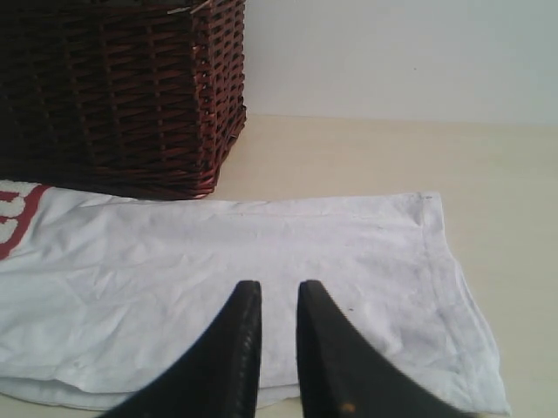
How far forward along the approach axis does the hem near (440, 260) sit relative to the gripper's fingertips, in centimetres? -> 24.0 cm
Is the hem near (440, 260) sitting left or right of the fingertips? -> Right
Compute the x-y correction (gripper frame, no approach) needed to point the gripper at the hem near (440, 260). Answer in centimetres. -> 15.0 cm right, 12.2 cm down
